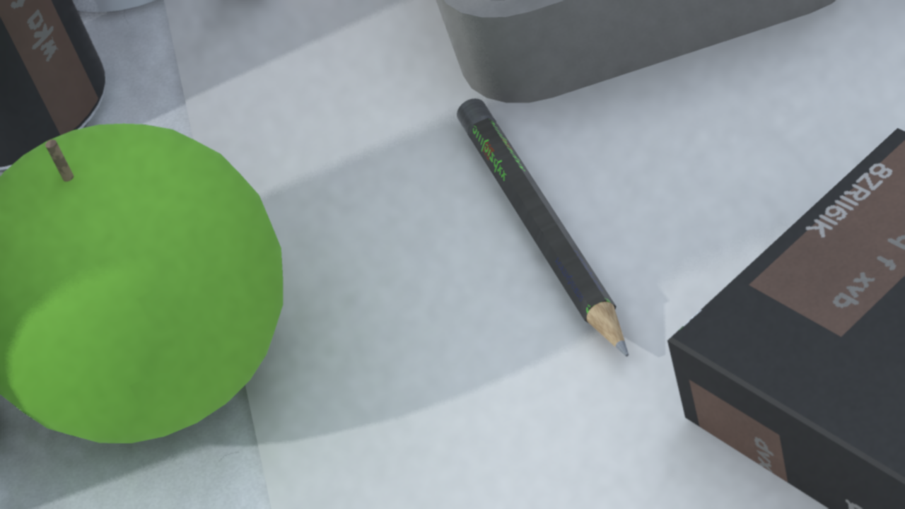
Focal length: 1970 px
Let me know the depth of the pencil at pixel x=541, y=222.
46.6 cm
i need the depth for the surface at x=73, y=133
44.0 cm
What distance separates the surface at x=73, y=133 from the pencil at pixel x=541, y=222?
11.1 cm
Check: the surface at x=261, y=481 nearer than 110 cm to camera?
yes
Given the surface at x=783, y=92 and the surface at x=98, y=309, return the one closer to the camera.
the surface at x=98, y=309
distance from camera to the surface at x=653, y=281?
45.5 cm
